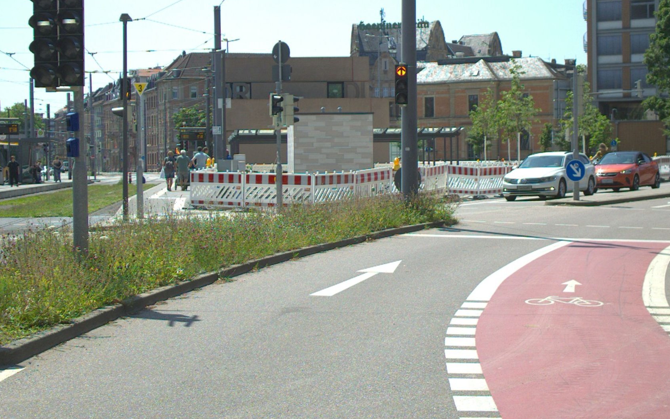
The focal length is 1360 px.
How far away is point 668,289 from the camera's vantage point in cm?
1615

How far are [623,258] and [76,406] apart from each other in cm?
1353

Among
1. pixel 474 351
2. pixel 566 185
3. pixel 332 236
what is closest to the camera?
pixel 474 351

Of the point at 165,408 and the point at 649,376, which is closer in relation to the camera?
the point at 165,408

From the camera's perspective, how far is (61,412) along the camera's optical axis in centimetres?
820

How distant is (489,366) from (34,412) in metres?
3.53

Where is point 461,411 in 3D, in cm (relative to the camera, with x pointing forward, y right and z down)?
(846, 78, 124)

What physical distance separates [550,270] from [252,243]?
404 centimetres

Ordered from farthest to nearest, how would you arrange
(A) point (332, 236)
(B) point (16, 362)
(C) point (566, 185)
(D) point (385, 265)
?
1. (C) point (566, 185)
2. (A) point (332, 236)
3. (D) point (385, 265)
4. (B) point (16, 362)

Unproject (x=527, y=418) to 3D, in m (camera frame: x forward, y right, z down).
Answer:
(8.20, 1.16, 1.24)

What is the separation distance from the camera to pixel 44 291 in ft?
35.9

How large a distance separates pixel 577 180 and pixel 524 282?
21.0m

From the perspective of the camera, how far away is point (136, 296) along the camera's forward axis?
44.6 ft

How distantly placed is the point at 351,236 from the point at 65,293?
11.2m

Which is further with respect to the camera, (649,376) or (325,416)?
(649,376)

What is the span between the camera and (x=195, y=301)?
14.2m

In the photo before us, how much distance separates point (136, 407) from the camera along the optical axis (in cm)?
845

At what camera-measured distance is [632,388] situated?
932 cm

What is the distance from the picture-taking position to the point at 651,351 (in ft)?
36.3

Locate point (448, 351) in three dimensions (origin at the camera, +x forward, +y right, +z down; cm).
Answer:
(1098, 91, 113)

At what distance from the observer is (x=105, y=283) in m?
11.8

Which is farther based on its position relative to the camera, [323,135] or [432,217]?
[323,135]

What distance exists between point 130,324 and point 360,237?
10662 mm
